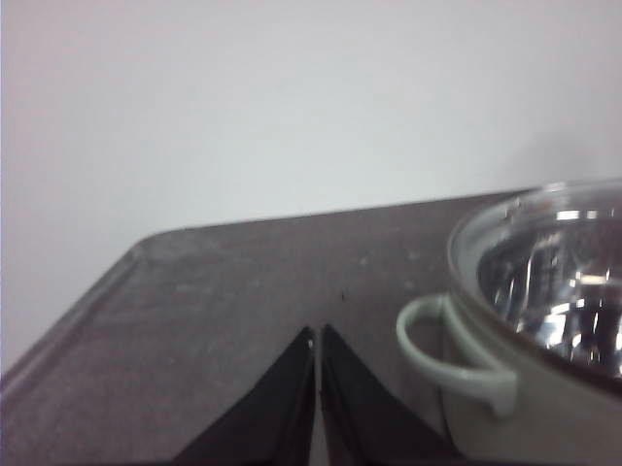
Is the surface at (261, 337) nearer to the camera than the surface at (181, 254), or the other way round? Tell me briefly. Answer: It looks like the surface at (261, 337) is nearer.
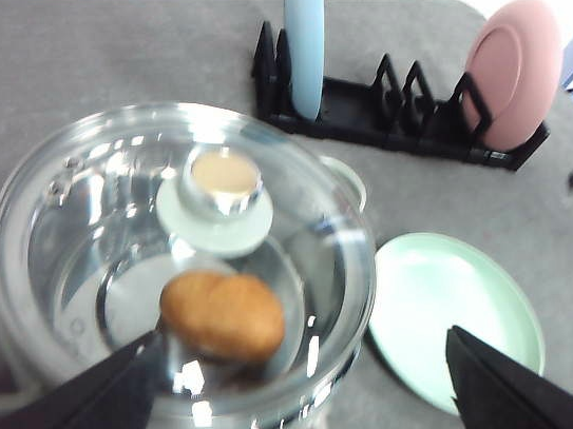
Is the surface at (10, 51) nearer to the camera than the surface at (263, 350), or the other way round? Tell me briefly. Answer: It looks like the surface at (263, 350) is nearer.
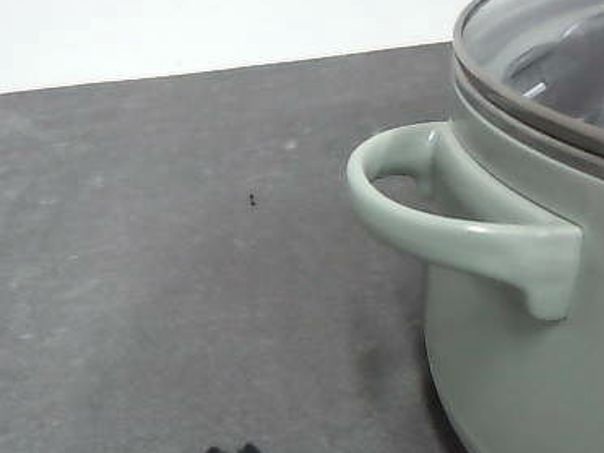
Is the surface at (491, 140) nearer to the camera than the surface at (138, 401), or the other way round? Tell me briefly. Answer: It looks like the surface at (491, 140) is nearer.
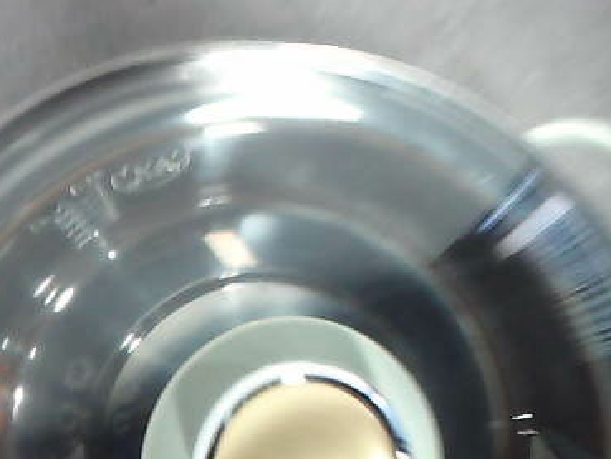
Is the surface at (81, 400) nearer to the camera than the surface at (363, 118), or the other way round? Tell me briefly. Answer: It looks like the surface at (363, 118) is nearer.
